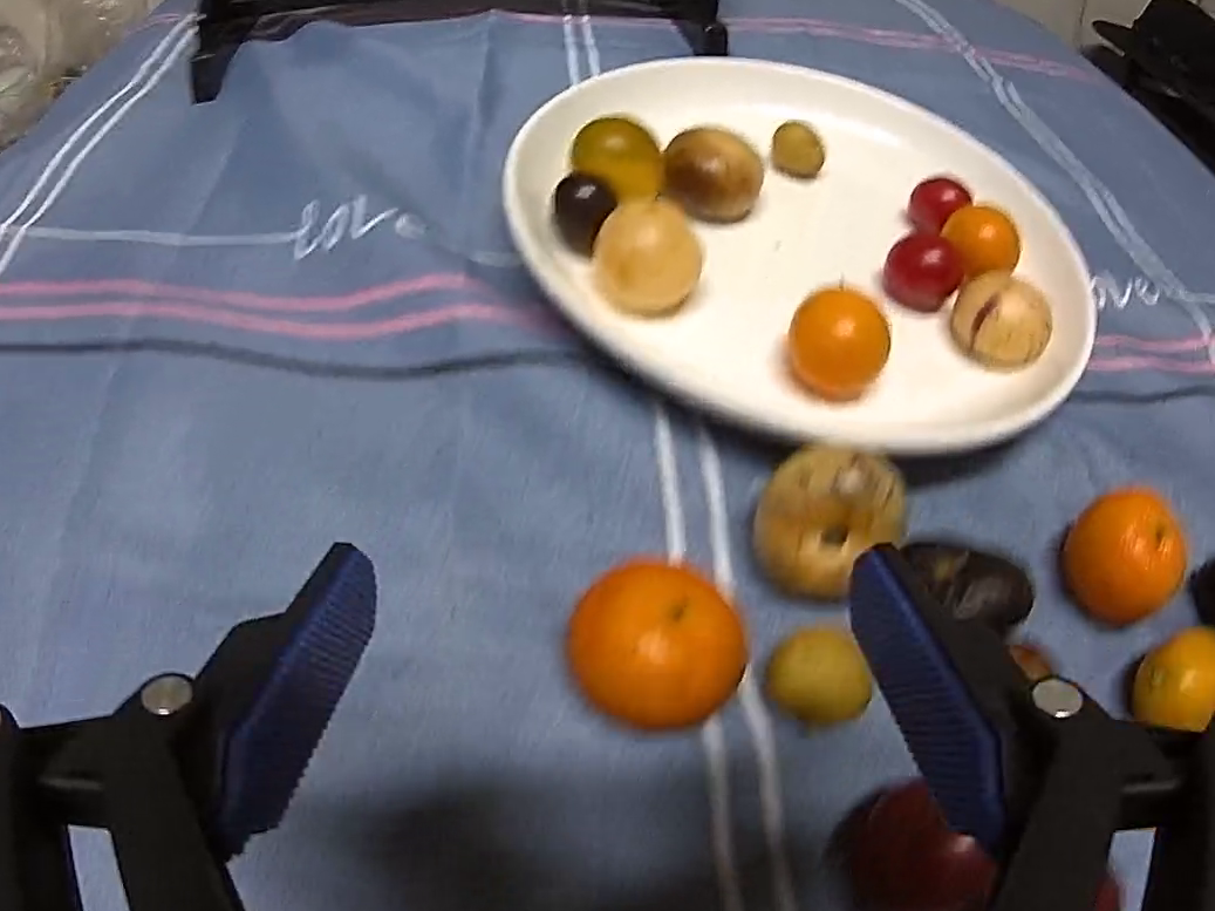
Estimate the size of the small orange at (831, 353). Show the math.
Actual size ~ 3.7 cm
Edges: (810, 389), (866, 296)
Size in pixels = sqrt((866 - 810)**2 + (389 - 296)**2) = 109 px
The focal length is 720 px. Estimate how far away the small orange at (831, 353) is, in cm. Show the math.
Distance = focal length * actual size / size in pixels = 720 * 3.7 / 109 = 24.4 cm
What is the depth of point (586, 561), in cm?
20.2
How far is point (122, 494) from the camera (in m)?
0.193
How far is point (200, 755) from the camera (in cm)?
6.3
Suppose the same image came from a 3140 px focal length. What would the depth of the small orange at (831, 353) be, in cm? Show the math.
Distance = focal length * actual size / size in pixels = 3140 * 3.7 / 109 = 106.6 cm
